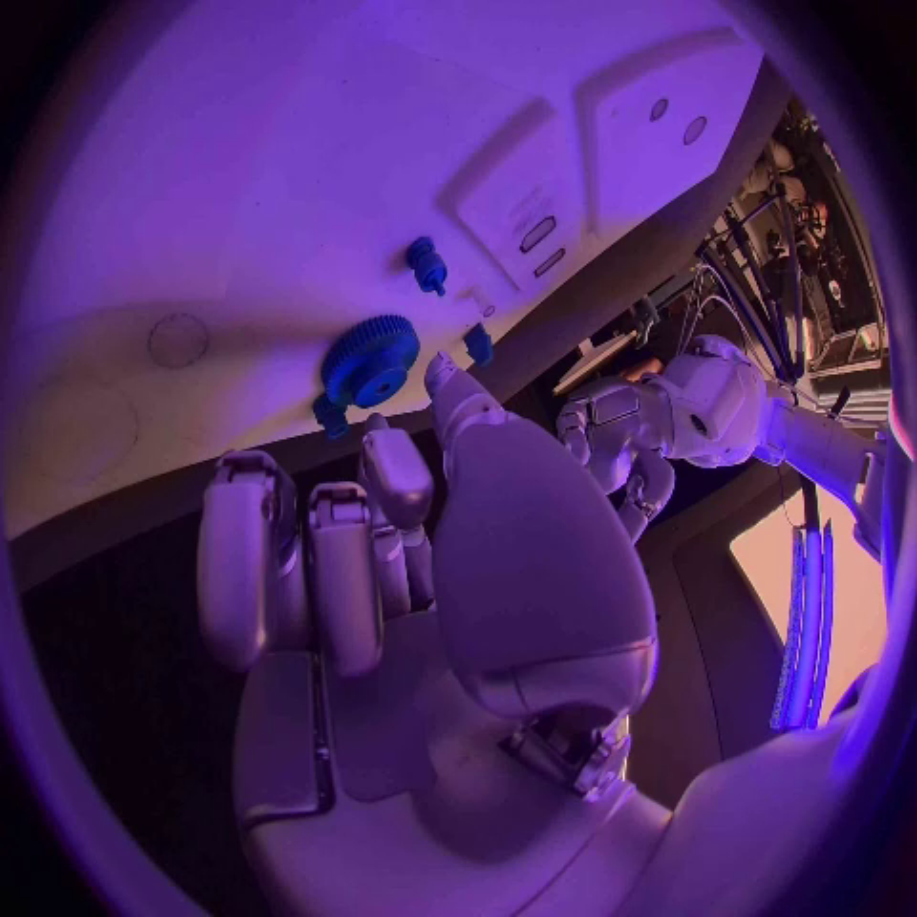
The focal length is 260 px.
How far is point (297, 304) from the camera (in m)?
0.084
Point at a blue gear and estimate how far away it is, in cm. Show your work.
Position in the image: (367, 363)
Endpoints: (326, 385), (416, 339)
Size in pixels = √((416 − 326)² + (385 − 339)²) = 101 px
Physical size ≈ 5.4 cm
Distance from the camera = focal length × physical size ÷ size in pixels = 260 × 5.4 ÷ 101 = 13.9 cm
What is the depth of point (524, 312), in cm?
22.4
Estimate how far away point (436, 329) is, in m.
0.169
